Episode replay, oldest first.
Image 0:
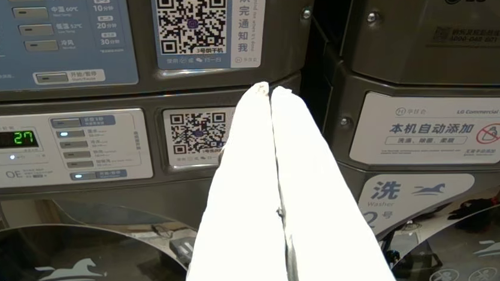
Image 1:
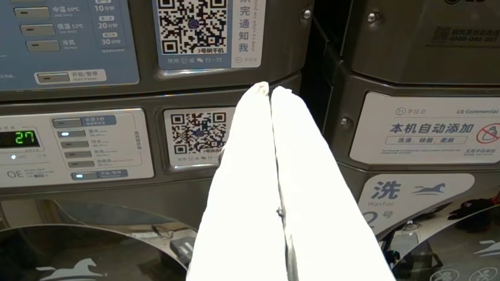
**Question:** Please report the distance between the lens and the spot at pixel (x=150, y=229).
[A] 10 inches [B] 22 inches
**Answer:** [B] 22 inches

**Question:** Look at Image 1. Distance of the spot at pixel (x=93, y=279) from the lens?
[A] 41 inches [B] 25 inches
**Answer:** [B] 25 inches

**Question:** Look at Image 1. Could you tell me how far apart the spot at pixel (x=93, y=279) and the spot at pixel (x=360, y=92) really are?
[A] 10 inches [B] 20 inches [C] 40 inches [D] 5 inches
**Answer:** [B] 20 inches

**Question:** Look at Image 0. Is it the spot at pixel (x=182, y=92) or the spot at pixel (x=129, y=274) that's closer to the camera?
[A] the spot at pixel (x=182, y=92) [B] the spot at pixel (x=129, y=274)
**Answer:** [A] the spot at pixel (x=182, y=92)

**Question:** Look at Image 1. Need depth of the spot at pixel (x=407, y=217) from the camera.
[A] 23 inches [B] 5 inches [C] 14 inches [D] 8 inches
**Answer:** [A] 23 inches

